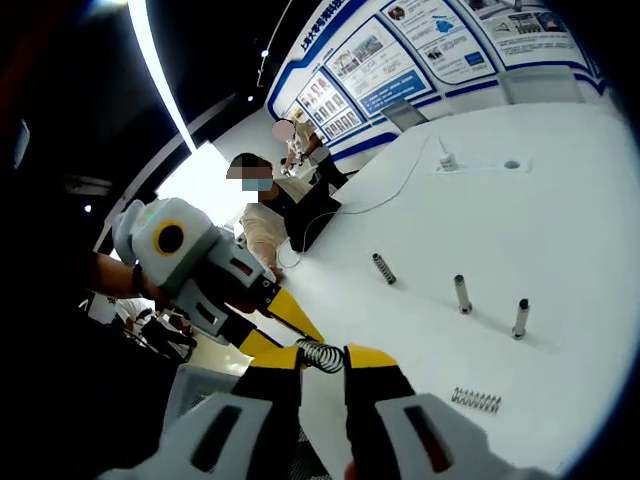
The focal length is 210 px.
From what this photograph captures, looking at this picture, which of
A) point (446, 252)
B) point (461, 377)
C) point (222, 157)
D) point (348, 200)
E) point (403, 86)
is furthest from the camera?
point (222, 157)

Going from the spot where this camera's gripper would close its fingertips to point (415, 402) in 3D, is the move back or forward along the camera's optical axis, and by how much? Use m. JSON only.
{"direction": "back", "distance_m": 0.076}

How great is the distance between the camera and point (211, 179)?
147.65 inches

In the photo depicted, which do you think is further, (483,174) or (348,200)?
(348,200)

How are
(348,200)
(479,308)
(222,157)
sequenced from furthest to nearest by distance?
(222,157) → (348,200) → (479,308)

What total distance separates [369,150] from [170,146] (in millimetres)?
3494

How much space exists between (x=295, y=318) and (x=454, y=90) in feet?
7.569

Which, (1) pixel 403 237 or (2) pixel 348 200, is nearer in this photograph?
(1) pixel 403 237

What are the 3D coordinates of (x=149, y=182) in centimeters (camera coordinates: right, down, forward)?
(-369.0, -138.7, 315.8)

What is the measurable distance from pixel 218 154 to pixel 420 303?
4698 mm

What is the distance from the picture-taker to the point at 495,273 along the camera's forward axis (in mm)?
195

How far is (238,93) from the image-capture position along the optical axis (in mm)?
3138

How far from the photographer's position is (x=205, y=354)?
2246mm

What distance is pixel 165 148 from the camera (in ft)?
8.752

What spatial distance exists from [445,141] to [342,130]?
9.557ft

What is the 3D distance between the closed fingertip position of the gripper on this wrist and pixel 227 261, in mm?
106

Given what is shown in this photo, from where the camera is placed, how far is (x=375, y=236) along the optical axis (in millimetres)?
437

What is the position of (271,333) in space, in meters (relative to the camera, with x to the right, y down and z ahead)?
(-0.110, 0.179, 0.406)

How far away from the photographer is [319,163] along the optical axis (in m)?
2.370

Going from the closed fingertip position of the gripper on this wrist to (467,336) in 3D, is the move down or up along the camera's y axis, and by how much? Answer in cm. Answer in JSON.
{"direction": "down", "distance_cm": 3.3}

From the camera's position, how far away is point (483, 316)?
0.174m

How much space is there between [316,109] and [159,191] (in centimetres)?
350.2

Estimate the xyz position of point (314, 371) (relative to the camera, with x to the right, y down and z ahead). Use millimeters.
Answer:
(-14, 179, 269)

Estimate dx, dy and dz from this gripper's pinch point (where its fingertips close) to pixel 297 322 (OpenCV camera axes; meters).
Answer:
(-0.022, -0.011, 0.012)

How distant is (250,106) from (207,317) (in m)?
5.274

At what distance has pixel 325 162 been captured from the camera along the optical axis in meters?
2.405
